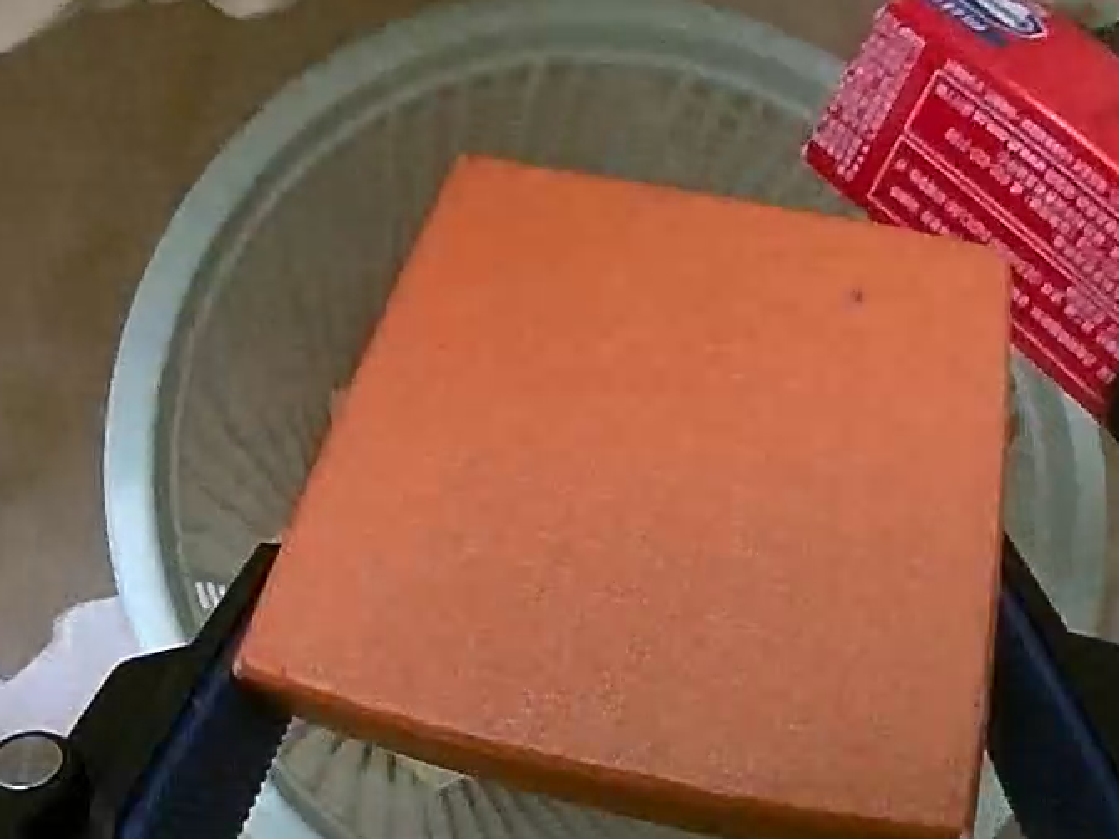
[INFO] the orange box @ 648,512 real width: 6.8 cm
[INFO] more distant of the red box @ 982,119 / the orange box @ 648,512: the red box
